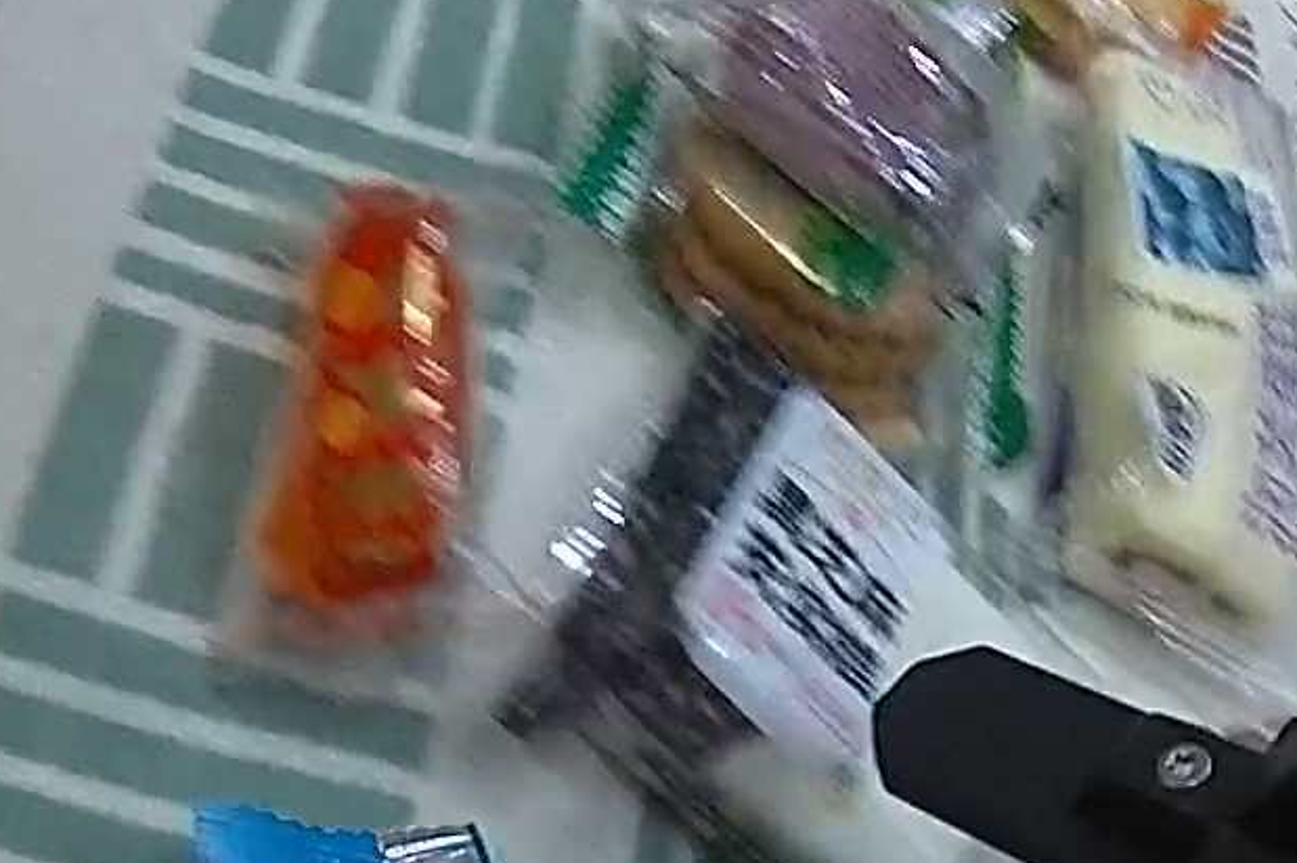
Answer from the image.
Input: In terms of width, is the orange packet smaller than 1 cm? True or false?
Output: False
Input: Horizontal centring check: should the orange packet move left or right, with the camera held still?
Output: Right
